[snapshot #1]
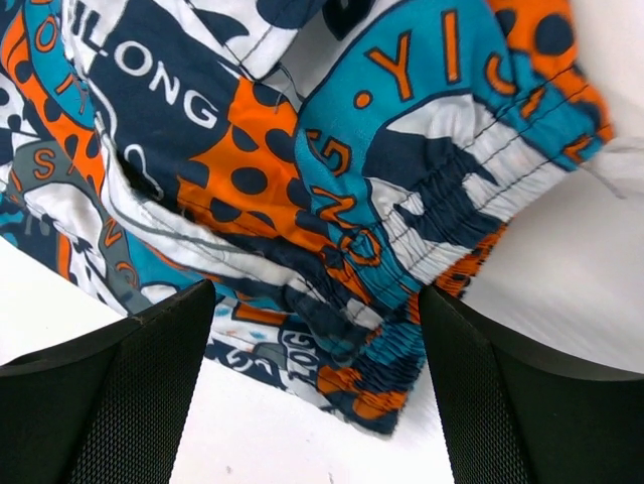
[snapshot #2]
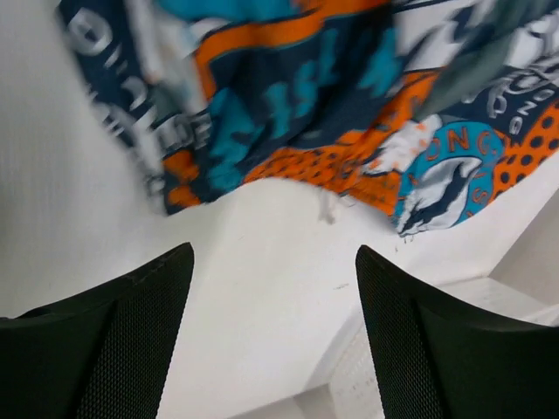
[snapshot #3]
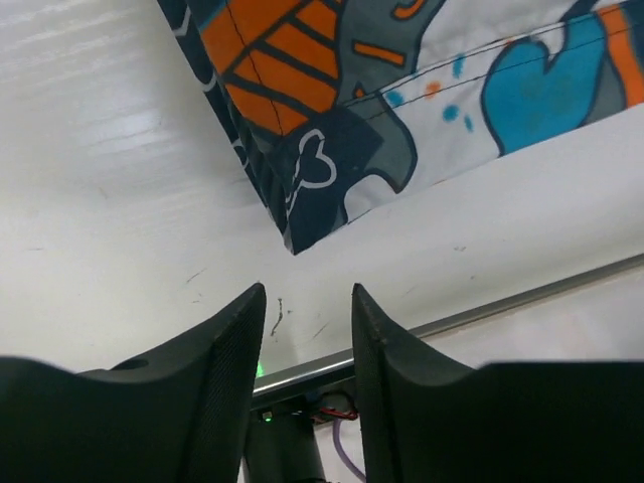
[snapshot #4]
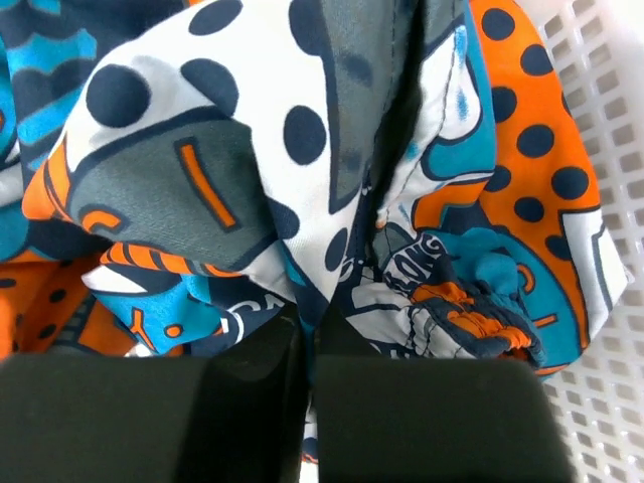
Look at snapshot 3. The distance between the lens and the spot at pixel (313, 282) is 23.6 cm.
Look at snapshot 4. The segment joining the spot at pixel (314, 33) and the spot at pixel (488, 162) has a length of 8.0 cm.
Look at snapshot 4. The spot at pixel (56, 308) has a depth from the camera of 13.9 cm.
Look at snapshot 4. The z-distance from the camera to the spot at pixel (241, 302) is 13.3 cm.
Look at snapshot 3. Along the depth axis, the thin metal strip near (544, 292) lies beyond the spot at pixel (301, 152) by 16.3 cm.
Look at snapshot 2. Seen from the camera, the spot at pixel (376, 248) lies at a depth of 37.0 cm.
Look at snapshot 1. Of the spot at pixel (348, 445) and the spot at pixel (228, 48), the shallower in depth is the spot at pixel (228, 48).
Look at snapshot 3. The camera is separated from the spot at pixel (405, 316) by 29.4 cm.
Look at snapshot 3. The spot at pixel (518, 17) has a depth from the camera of 14.6 cm.
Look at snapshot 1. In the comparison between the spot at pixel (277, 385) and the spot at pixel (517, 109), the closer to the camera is the spot at pixel (517, 109).
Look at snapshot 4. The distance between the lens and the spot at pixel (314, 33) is 8.0 cm.
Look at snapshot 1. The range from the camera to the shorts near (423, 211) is 14.1 cm.
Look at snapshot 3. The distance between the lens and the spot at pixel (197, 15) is 11.8 cm.
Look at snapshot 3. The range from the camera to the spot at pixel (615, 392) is 3.1 cm.
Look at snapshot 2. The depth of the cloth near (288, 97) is 18.0 cm.
